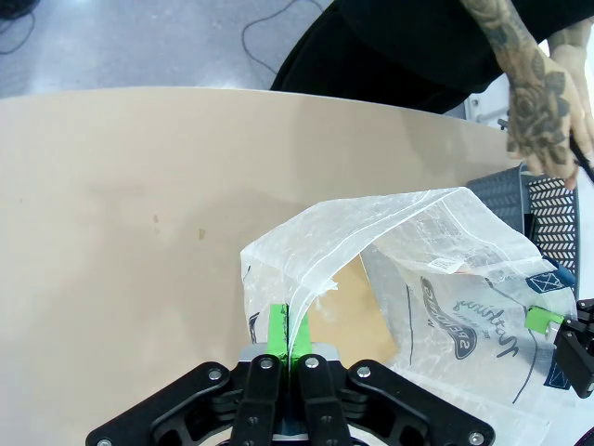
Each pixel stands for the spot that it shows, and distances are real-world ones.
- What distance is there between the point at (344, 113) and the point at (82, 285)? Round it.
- Somewhere around 43 cm.
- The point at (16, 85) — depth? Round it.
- Roughly 103 cm.
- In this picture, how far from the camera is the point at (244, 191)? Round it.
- 42 cm, roughly.
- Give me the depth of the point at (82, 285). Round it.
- Roughly 35 cm.
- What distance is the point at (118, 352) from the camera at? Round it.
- The point at (118, 352) sits about 36 cm away.
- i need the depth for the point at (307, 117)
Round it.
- The point at (307, 117) sits about 46 cm away.
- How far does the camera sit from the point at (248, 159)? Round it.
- About 43 cm from the camera.
